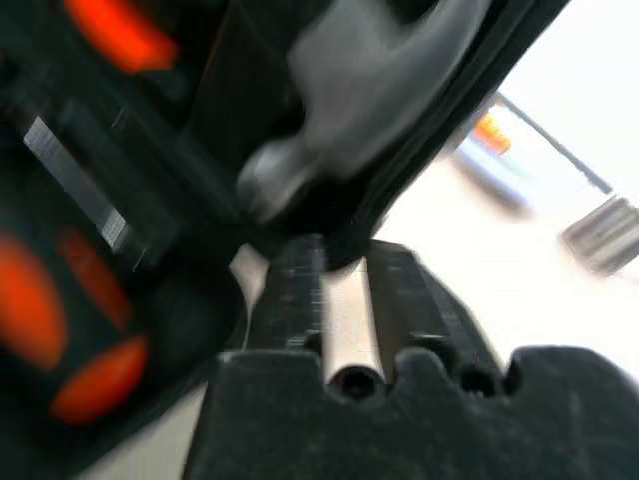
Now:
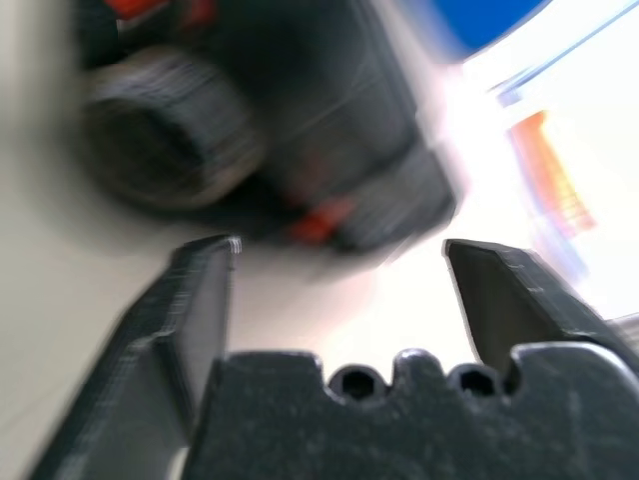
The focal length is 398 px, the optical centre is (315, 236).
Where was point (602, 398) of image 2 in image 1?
on the gripper
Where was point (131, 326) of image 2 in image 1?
on the gripper
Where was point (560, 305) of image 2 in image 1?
on the gripper
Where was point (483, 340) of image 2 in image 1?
on the gripper
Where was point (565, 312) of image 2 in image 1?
on the gripper
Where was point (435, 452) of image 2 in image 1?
on the gripper
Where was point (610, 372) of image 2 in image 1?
on the gripper
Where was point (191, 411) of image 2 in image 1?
on the gripper
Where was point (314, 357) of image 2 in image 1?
on the gripper
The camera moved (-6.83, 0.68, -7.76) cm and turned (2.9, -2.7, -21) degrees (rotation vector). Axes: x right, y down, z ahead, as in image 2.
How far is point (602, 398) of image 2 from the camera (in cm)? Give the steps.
Match in image 1: it moves with the camera, so can't triangulate
Depth by eye ≈ 4.9 cm
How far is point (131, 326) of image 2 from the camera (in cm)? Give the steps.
Match in image 1: it moves with the camera, so can't triangulate
Depth by eye ≈ 6.1 cm
